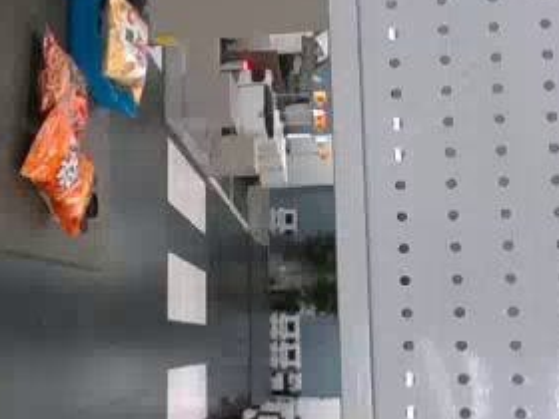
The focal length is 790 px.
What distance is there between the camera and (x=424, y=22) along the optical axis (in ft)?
1.36

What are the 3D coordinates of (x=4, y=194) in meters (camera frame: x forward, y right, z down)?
(1.231, -0.445, -0.024)

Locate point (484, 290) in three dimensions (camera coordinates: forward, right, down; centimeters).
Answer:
(39.4, 9.6, 3.8)

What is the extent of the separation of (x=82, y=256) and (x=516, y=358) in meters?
1.34

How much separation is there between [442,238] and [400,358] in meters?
0.06

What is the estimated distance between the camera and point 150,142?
581.4cm

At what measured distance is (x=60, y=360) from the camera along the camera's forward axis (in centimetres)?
372.5

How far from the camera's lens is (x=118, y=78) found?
161.9 centimetres

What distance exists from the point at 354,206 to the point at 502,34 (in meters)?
0.11

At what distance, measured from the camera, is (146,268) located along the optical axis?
549.6 centimetres

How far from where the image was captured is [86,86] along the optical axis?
1.53 m

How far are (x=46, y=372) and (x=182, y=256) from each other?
10.476 feet

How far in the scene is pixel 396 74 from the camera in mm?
413

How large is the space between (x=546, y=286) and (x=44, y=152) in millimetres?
1057

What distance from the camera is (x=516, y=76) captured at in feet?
1.34

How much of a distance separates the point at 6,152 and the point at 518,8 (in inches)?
39.63

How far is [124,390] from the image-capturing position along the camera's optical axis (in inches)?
190.38

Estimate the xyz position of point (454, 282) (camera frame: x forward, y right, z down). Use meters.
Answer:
(0.396, 0.083, 0.035)
